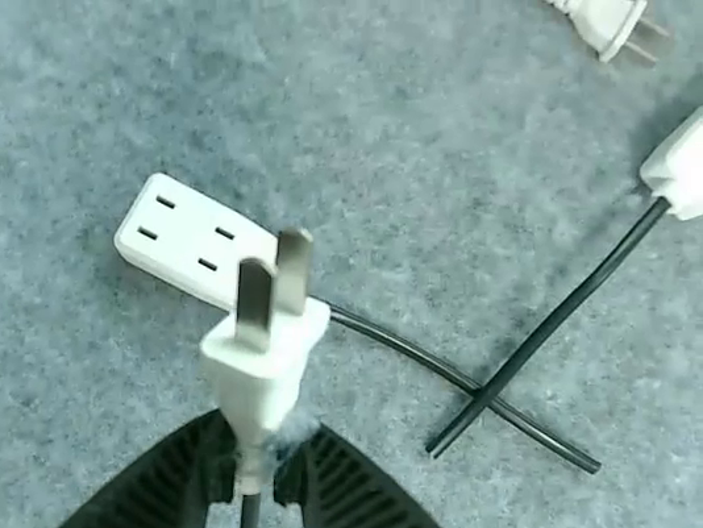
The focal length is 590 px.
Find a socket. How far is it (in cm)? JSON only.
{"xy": [187, 237], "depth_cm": 19.1}
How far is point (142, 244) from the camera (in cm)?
18.8
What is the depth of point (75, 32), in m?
0.215
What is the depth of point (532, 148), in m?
0.227
